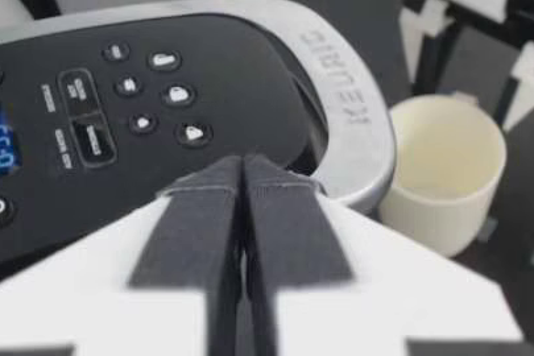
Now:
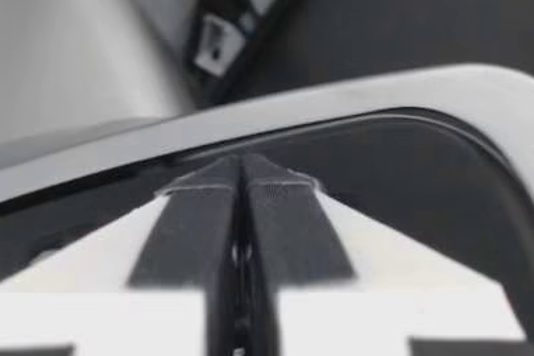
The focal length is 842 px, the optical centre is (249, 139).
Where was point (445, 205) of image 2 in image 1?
[236, 56]
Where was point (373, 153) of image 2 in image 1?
[188, 30]
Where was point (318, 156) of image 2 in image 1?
[149, 31]
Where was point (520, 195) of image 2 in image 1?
[288, 59]
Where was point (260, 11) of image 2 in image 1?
hidden
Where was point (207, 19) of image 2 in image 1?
hidden
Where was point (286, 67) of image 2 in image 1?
hidden
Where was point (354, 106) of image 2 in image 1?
[175, 9]
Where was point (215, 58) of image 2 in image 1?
hidden
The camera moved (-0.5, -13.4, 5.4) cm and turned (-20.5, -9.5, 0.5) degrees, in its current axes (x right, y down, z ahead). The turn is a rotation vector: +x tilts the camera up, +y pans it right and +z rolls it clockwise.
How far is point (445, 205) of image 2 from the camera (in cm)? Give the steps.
In image 1: (236, 56)
Lens distortion: small
Corrected for the turn = (236, 56) rotated by (20.5, 9.5, -0.5) degrees = (382, -278)
Disparity in y = -278 − 205 = -483 px
Pixels from centre = -278 − 139 = -417 px
Depth = (focal length × move down − pixels from centre × move ahead) ÷ disparity = (842 × (-13.4) − (-417) × 5.4) ÷ (-483) = (-11282.8 − (-2251.8)) ÷ (-483) = -9031 ÷ (-483) = 18.7 cm
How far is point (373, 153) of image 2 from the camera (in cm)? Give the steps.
In image 1: (188, 30)
Lens distortion: small
Corrected for the turn = (188, 30) rotated by (20.5, 9.5, -0.5) degrees = (328, -308)
Disparity in y = -308 − 153 = -461 px
Pixels from centre = -308 − 139 = -447 px
Depth = (focal length × move down − pixels from centre × move ahead) ÷ disparity = (842 × (-13.4) − (-447) × 5.4) ÷ (-461) = (-11282.8 − (-2413.8)) ÷ (-461) = -8869 ÷ (-461) = 19.2 cm
